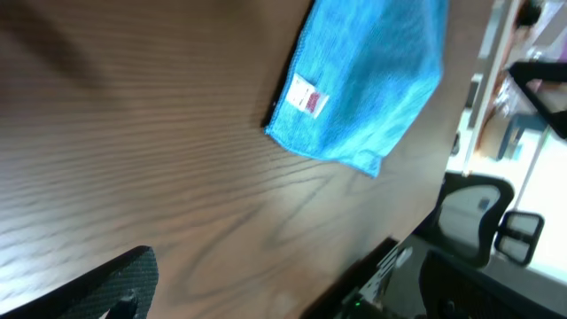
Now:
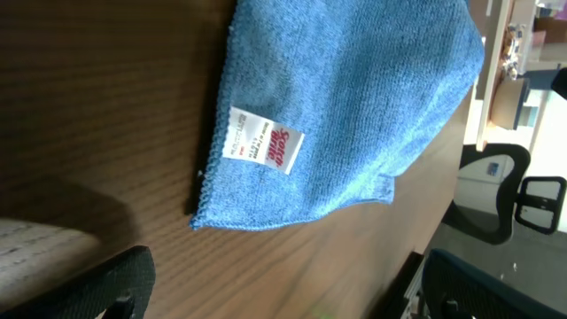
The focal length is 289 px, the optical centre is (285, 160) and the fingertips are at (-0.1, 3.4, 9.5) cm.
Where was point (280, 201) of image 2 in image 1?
[306, 139]
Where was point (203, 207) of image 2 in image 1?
[272, 122]
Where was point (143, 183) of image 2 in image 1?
[246, 102]
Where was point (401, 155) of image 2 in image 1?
[385, 138]
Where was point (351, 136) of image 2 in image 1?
[353, 110]
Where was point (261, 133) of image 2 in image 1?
[304, 94]
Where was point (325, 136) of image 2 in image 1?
[338, 108]
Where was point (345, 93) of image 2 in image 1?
[353, 84]
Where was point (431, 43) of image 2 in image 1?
[409, 61]
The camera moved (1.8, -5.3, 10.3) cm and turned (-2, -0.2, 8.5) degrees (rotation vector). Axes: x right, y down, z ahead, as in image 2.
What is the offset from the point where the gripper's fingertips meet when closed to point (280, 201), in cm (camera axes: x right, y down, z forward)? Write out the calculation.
In image 1: (306, 139)
Lens distortion: small
Without the rotation = (306, 139) rotated by (2, 0.2, -8.5) degrees = (303, 126)
Parallax in y = 126 − 201 = -75 px
Pixels from centre = 126 − 160 = -34 px
Depth = (focal length × move down − pixels from centre × move ahead) ÷ parallax = (289 × (-5.3) − (-34) × 10.3) ÷ (-75) = (-1531.7 − (-350.2)) ÷ (-75) = -1181.5 ÷ (-75) = 15.8 cm
Right of the camera = (x − centre x) × depth ÷ focal length = (280 − 285) × 15.8 ÷ 289 = -0.3 cm
Down from the camera = (y − centre y) × depth ÷ focal length = (201 − 160) × 15.8 ÷ 289 = 2.2 cm
Offset = (right, down, depth) − fingertips = (-0.3, 2.2, 15.8) − (-0.1, 3.4, 9.5) = (-0.2, -1.2, 6.3) cm
Between the fingers? no
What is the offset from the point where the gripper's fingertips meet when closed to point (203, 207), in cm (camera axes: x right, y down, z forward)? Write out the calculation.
In image 1: (272, 122)
Lens distortion: small
Without the rotation = (272, 122) rotated by (2, 0.2, -8.5) degrees = (267, 114)
Parallax in y = 114 − 207 = -93 px
Pixels from centre = 114 − 160 = -46 px
Depth = (focal length × move down − pixels from centre × move ahead) ÷ parallax = (289 × (-5.3) − (-46) × 10.3) ÷ (-93) = (-1531.7 − (-473.8)) ÷ (-93) = -1057.9 ÷ (-93) = 11.4 cm
Right of the camera = (x − centre x) × depth ÷ focal length = (203 − 285) × 11.4 ÷ 289 = -3.2 cm
Down from the camera = (y − centre y) × depth ÷ focal length = (207 − 160) × 11.4 ÷ 289 = 1.9 cm
Offset = (right, down, depth) − fingertips = (-3.2, 1.9, 11.4) − (-0.1, 3.4, 9.5) = (-3.1, -1.5, 1.9) cm
Between the fingers? no
